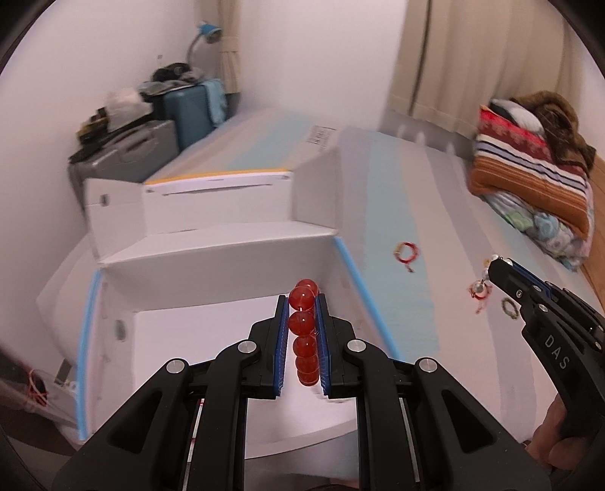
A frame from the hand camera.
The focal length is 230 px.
How far back from the lens is the spot at 447,321?

35.4 cm

Seen from the camera, which is farther off, the spot at 136,343 or the spot at 326,337?

The spot at 136,343

The spot at 450,303 is how far from the camera?

38.4 cm

Of the spot at 266,348 and the spot at 343,97, which is a longer way from the camera?

The spot at 343,97

From the viewpoint of this shot, is the spot at 228,56 under 200 cm away? Return a boolean.

True

